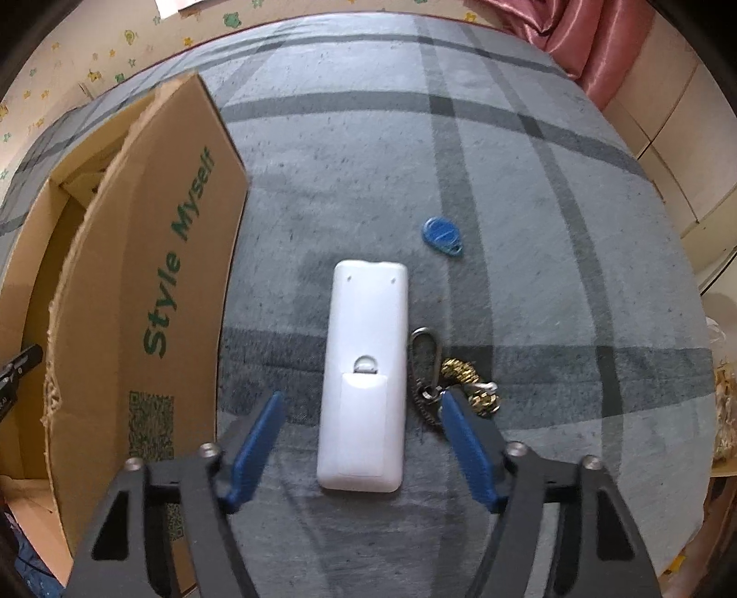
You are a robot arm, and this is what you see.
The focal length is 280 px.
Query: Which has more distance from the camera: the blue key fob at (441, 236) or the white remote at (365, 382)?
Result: the blue key fob
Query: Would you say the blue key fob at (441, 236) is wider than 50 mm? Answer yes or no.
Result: no
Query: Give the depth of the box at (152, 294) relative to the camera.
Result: around 102 mm
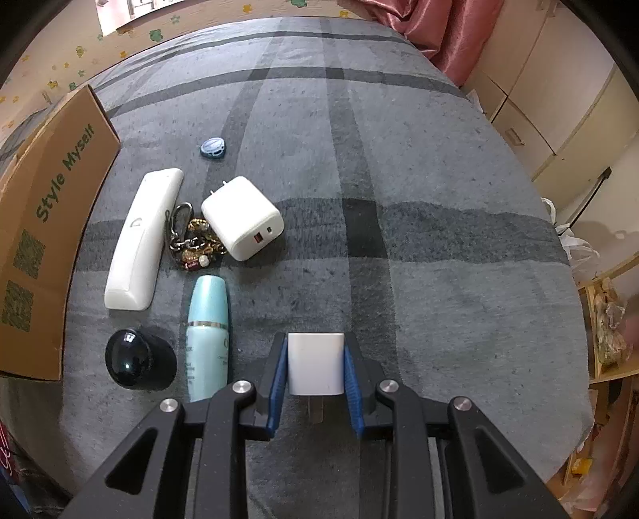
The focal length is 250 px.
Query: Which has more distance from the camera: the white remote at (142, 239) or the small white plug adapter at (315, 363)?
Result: the white remote
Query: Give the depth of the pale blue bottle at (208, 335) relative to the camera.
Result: around 125 mm
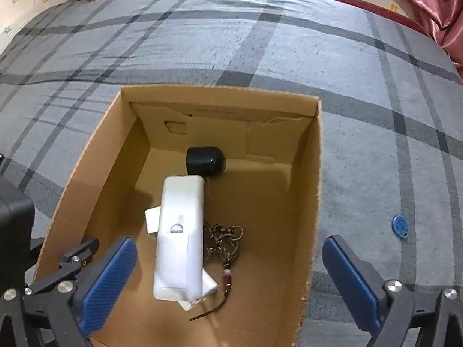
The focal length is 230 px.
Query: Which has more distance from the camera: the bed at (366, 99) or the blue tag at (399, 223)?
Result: the bed
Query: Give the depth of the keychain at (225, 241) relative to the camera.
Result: around 245 mm
